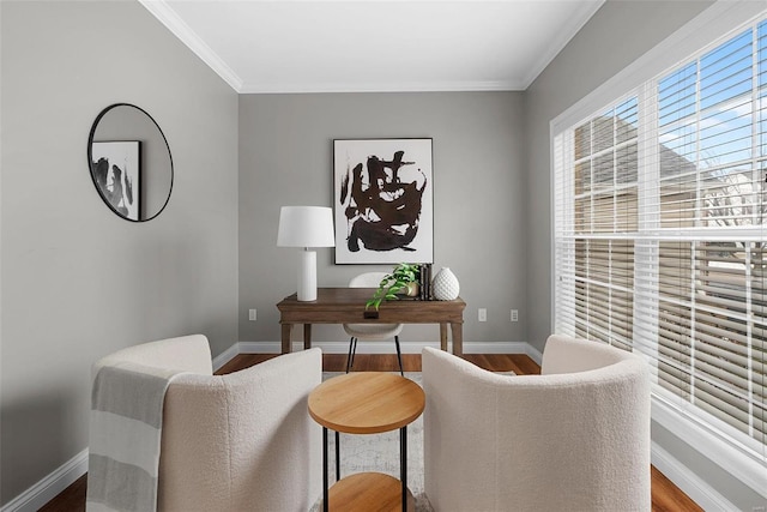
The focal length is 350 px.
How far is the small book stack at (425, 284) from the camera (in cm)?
228.5
